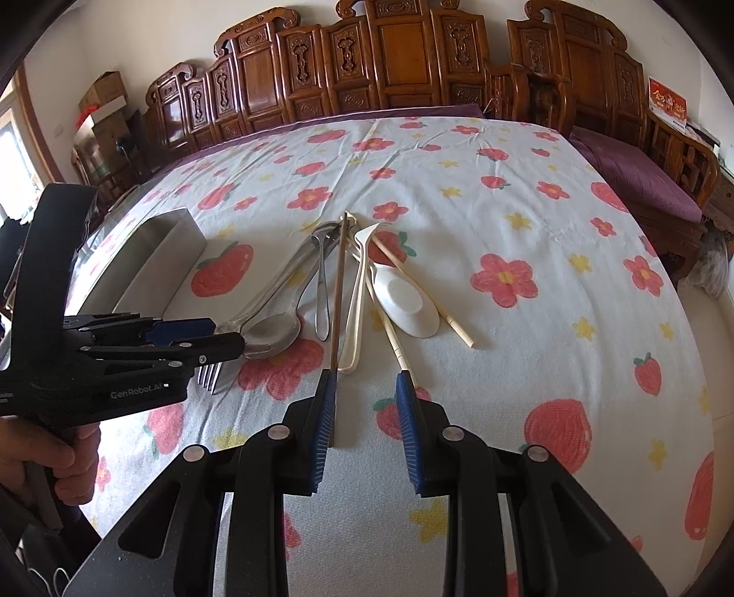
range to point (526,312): 18cm
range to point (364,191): 31cm
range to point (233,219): 33cm
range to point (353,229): 26cm
